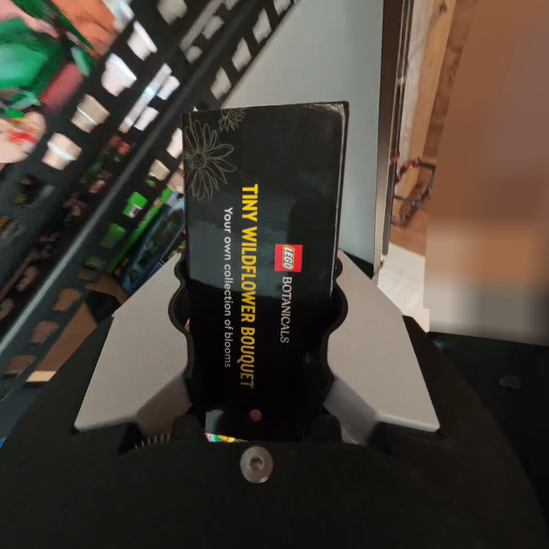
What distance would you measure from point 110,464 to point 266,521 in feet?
0.098

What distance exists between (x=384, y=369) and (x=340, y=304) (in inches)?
1.20

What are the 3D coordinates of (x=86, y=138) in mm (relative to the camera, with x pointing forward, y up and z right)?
(168, 88, -123)

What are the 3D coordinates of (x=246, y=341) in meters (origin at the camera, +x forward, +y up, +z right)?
(0.107, -0.027, -0.011)

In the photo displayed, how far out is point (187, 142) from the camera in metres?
0.095

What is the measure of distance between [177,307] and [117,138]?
167 millimetres

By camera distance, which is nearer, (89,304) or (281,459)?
(281,459)

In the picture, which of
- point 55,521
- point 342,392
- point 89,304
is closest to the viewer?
point 55,521

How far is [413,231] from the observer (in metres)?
3.498

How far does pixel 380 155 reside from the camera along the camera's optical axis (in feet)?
2.002

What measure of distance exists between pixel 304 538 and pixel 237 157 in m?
0.099

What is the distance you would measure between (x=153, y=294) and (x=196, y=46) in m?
0.214

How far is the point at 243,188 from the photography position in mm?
96

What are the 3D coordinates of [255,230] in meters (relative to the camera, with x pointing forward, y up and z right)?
(0.098, 0.016, -0.007)

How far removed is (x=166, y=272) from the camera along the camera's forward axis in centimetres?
10.9

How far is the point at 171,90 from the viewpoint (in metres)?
0.200

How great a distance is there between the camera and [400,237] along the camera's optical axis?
356.5 centimetres

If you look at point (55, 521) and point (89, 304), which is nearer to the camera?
point (55, 521)

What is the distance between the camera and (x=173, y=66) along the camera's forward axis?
19.5 centimetres

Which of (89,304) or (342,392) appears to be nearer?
(342,392)

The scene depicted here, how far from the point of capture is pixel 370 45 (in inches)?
16.47

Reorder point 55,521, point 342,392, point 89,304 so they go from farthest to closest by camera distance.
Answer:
point 89,304
point 342,392
point 55,521

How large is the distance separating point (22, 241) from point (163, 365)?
0.558 ft
